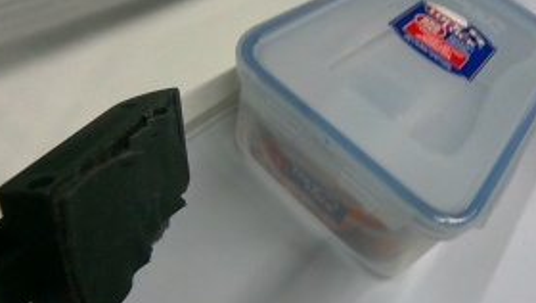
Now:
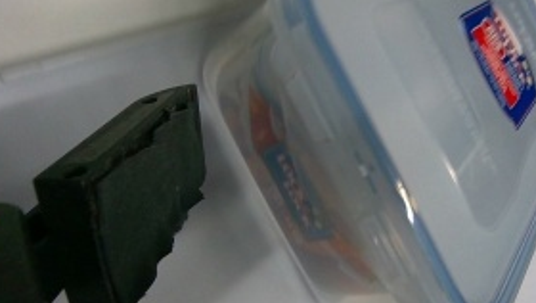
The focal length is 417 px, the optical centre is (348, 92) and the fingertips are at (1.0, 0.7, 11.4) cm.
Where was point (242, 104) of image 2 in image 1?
[261, 147]
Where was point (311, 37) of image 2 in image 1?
[261, 80]
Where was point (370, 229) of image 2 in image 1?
[345, 182]
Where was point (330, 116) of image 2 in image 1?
[290, 120]
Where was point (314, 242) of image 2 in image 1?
[342, 221]
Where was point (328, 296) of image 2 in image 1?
[386, 266]
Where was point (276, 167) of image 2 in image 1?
[296, 179]
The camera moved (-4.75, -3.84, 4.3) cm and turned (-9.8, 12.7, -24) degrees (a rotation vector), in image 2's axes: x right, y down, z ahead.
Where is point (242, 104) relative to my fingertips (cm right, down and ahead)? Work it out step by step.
Same point in image 1: (261, 147)
Lens distortion: small
Corrected for the turn = (261, 147) rotated by (9.8, -12.7, 24) degrees = (160, 15)
Disparity in y = 15 - 104 = -89 px
Pixels from centre = 15 - 92 = -77 px
Depth = (focal length * move down - pixels from centre * move ahead) / disparity = (417 * (-3.84) - (-77) * 4.3) / (-89) = (-1601.28 - (-331.1)) / (-89) = -1270.18 / (-89) = 14.3 cm
Right of the camera = (x - centre x) * depth / focal length = (242 - 348) * 14.3 / 417 = -3.6 cm
Down from the camera = (y - centre y) * depth / focal length = (104 - 92) * 14.3 / 417 = 0.4 cm
Offset = (right, down, depth) - fingertips = (-3.6, 0.4, 14.3) - (1.0, 0.7, 11.4) = (-4.6, -0.3, 2.9) cm
Would the fingertips close on that exact spot? no
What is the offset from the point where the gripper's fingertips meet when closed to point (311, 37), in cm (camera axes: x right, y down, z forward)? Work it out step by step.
Same point in image 1: (261, 80)
Lens distortion: small
Corrected for the turn = (261, 80) rotated by (9.8, -12.7, 24) degrees = (187, -53)
Disparity in x = 187 - 311 = -124 px
Pixels from centre = 187 - 348 = -161 px
Depth = (focal length * move right - pixels from centre * move ahead) / disparity = (417 * (-4.75) - (-161) * 4.3) / (-124) = (-1980.75 - (-692.3)) / (-124) = -1288.45 / (-124) = 10.4 cm
Right of the camera = (x - centre x) * depth / focal length = (311 - 348) * 10.4 / 417 = -0.9 cm
Down from the camera = (y - centre y) * depth / focal length = (37 - 92) * 10.4 / 417 = -1.4 cm
Offset = (right, down, depth) - fingertips = (-0.9, -1.4, 10.4) - (1.0, 0.7, 11.4) = (-1.9, -2.1, -1.0) cm
Would the fingertips close on that exact spot? no
